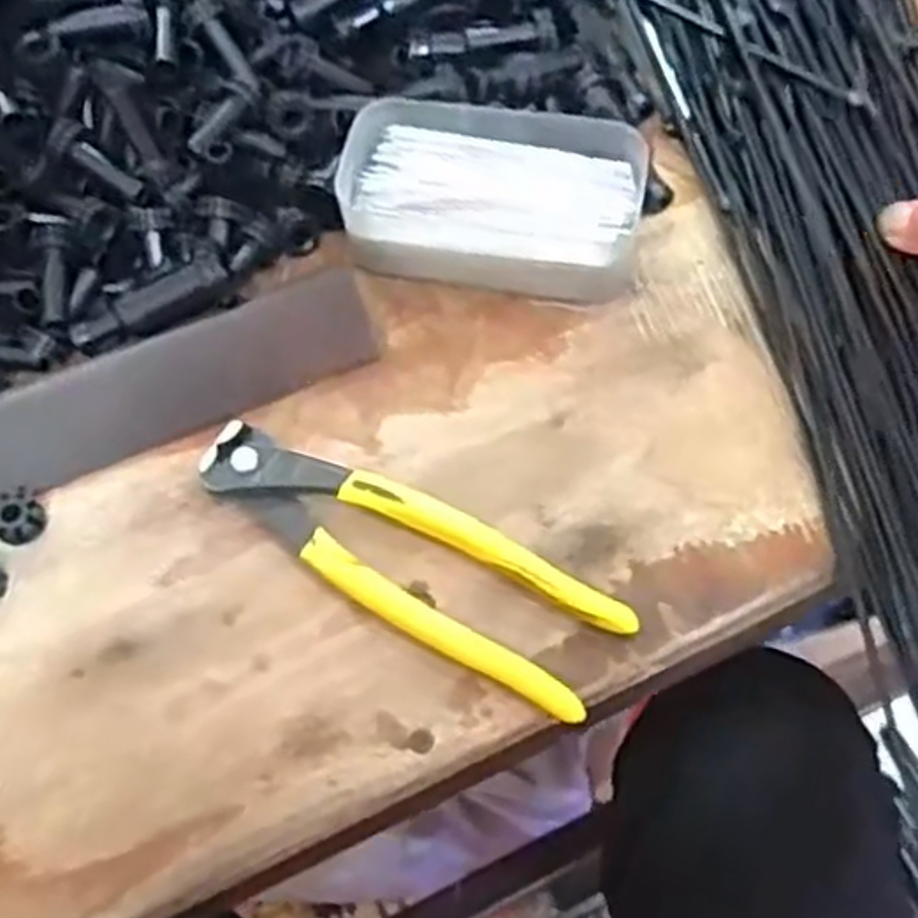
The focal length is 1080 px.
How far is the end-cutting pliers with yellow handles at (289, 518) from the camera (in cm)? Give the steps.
Endpoints: (199, 479), (581, 698)
Physical size ≈ 15.9 cm
Apparent size = sqrt((581 - 199)^2 + (698 - 479)^2) = 440 px
Depth = focal length * physical size / apparent size = 1080 * 15.9 / 440 = 39.0 cm
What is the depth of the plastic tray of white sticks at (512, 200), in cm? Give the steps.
Endpoints: (334, 174), (641, 220)
Physical size ≈ 12.7 cm
Apparent size = sqrt((641 - 334)^2 + (220 - 174)^2) = 310 px
Depth = focal length * physical size / apparent size = 1080 * 12.7 / 310 = 44.2 cm
